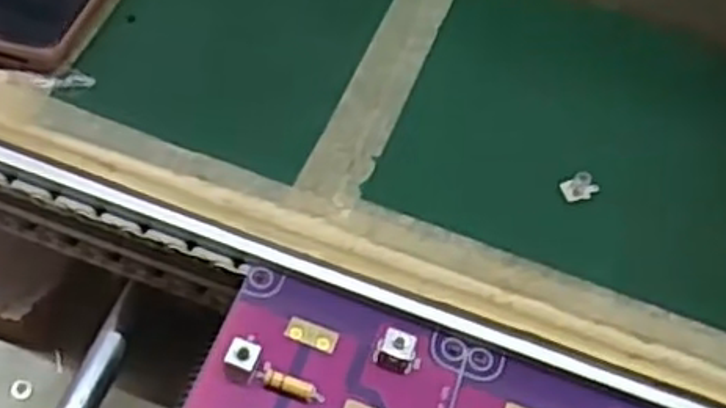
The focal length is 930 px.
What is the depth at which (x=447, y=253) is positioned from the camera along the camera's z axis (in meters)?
0.340

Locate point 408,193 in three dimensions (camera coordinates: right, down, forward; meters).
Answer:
(0.017, -0.004, 0.356)

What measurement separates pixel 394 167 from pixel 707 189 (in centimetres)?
12.9

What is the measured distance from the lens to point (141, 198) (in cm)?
34.5

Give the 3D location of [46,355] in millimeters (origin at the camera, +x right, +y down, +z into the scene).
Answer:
(-146, 70, 420)

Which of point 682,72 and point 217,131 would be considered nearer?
point 217,131

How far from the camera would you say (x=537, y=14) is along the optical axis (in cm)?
44.3

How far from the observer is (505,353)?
1.105ft

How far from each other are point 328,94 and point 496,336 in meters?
0.121

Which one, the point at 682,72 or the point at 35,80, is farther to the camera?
the point at 682,72

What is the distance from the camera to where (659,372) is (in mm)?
329

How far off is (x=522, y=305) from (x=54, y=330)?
219 mm

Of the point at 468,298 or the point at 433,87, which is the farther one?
the point at 433,87

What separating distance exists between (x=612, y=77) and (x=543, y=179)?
7.6 cm

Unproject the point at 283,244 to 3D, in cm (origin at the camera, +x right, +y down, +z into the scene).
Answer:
(-3.0, 1.5, 34.2)

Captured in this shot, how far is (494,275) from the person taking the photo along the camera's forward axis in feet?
1.108

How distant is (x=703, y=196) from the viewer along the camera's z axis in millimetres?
383

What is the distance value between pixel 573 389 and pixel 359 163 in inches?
4.49

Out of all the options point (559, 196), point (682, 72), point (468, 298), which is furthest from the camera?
point (682, 72)

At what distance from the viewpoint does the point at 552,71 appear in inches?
16.49

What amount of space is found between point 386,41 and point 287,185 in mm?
99

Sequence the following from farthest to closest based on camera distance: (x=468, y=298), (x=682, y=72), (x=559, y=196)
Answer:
(x=682, y=72)
(x=559, y=196)
(x=468, y=298)

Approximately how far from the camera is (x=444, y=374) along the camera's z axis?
0.329 m
